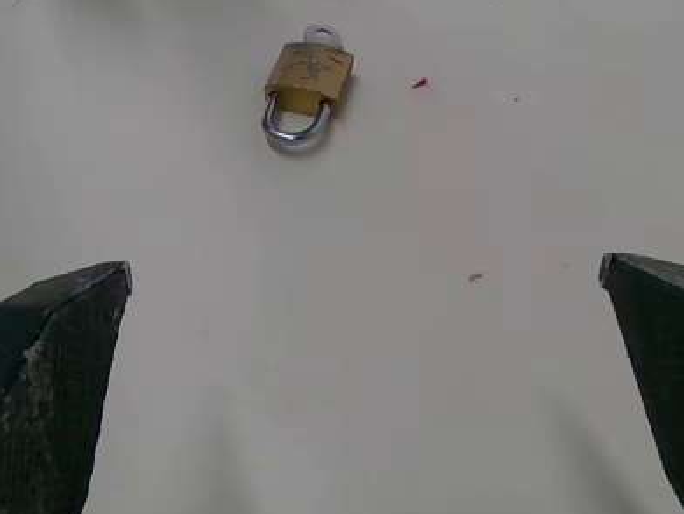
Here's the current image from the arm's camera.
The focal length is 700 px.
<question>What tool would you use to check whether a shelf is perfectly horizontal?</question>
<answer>A spirit level</answer>
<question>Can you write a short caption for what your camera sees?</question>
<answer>Padlock ahead of an open gripper</answer>
<question>Which object lies further away from the lens, the padlock at x=309, y=83 or pixel x=397, y=318? Tell me briefly.</question>
<answer>The padlock at x=309, y=83, I'd say.</answer>
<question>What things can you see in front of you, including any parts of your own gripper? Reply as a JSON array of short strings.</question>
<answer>["padlock with a key in it", "small red fragment", "small dark specks", "white surface", "two dark gripper fingers"]</answer>
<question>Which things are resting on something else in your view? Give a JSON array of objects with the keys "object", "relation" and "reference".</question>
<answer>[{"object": "padlock", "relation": "on", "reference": "white surface"}, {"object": "small red fragment", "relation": "on", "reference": "white surface"}]</answer>
